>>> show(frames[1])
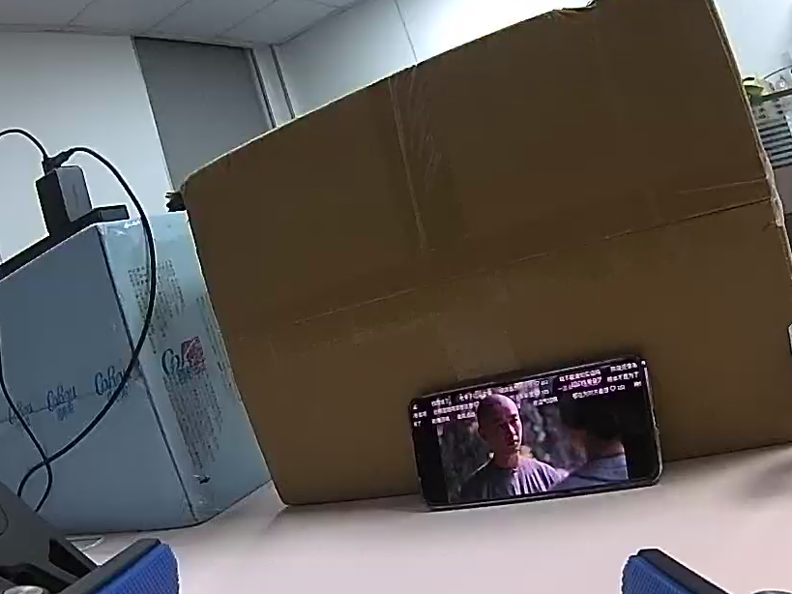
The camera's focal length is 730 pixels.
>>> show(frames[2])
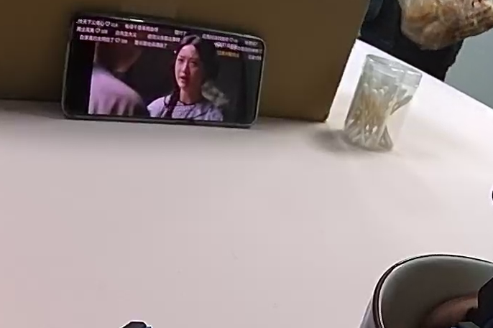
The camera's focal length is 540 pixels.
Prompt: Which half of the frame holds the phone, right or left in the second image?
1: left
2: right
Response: 1

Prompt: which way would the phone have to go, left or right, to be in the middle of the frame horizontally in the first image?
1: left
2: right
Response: 1

